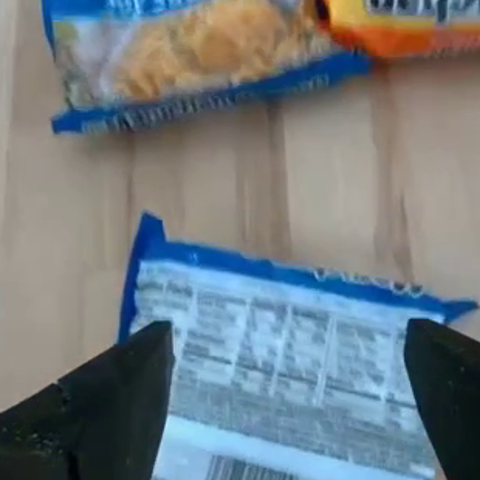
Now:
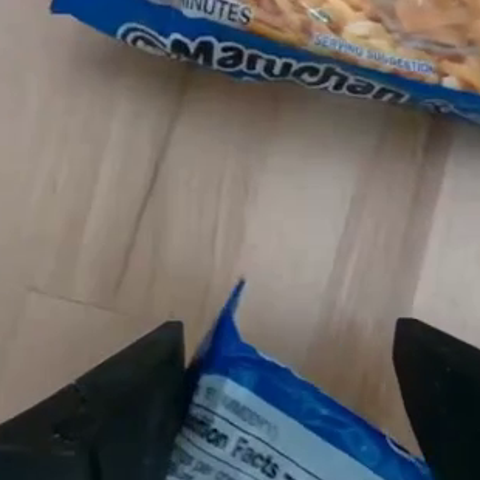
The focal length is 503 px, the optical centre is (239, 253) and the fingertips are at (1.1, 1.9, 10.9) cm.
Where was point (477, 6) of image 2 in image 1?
[235, 40]
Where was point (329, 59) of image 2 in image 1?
[174, 98]
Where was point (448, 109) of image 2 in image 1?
[252, 94]
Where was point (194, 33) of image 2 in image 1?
[111, 113]
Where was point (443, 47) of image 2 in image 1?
[226, 66]
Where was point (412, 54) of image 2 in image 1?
[212, 76]
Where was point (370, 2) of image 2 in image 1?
[183, 63]
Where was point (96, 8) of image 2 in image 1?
[69, 123]
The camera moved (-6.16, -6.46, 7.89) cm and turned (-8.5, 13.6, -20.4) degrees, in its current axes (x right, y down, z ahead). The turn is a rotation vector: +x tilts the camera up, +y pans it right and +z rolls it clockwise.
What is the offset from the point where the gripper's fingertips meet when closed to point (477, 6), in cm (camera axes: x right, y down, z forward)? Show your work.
In image 1: (235, 40)
Lens distortion: small
Corrected for the turn = (235, 40) rotated by (8.5, -13.6, 20.4) degrees = (207, -65)
Shift in x = 207 - 477 = -270 px
Pixels from centre = 207 - 239 = -32 px
Depth = (focal length * move right - pixels from centre * move ahead) / shift = (503 * (-6.16) - (-32) * 7.89) / (-270) = (-3098.48 - (-252.48)) / (-270) = -2846 / (-270) = 10.5 cm
Right of the camera = (x - centre x) * depth / focal length = (477 - 239) * 10.5 / 503 = 5.0 cm
Down from the camera = (y - centre y) * depth / focal length = (6 - 253) * 10.5 / 503 = -5.2 cm
Offset = (right, down, depth) - fingertips = (5.0, -5.2, 10.5) - (1.1, 1.9, 10.9) = (3.9, -7.1, -0.4) cm
Would closing now pinch that exact spot? no
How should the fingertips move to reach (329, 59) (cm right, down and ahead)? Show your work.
In image 1: (174, 98)
Lens distortion: small
Corrected for the turn = (174, 98) rotated by (8.5, -13.6, 20.4) degrees = (121, -34)
Shift in x = 121 - 329 = -208 px
Pixels from centre = 121 - 239 = -118 px
Depth = (focal length * move right - pixels from centre * move ahead) / shift = (503 * (-6.16) - (-118) * 7.89) / (-208) = (-3098.48 - (-931.02)) / (-208) = -2167.46 / (-208) = 10.4 cm
Right of the camera = (x - centre x) * depth / focal length = (329 - 239) * 10.4 / 503 = 1.9 cm
Down from the camera = (y - centre y) * depth / focal length = (59 - 253) * 10.4 / 503 = -4.0 cm
Offset = (right, down, depth) - fingertips = (1.9, -4.0, 10.4) - (1.1, 1.9, 10.9) = (0.8, -5.9, -0.5) cm
Would closing now pinch that exact spot? no
